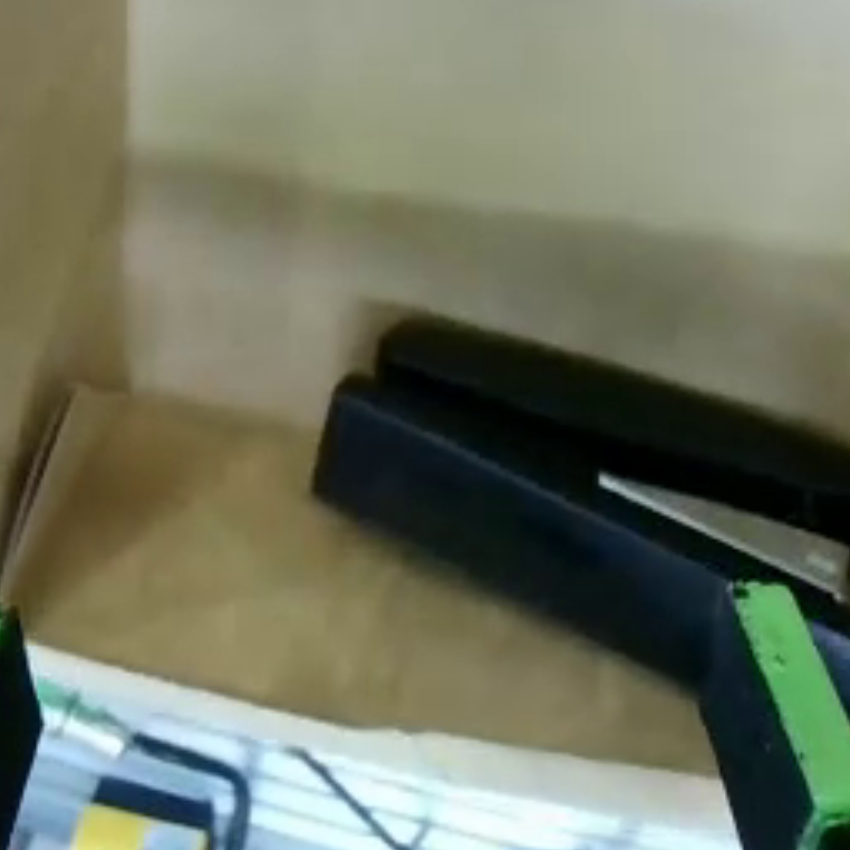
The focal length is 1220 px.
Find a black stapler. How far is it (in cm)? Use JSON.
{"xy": [607, 496], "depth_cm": 23.5}
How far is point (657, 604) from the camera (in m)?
0.23
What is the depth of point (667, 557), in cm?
22.6
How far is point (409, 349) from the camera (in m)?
0.25
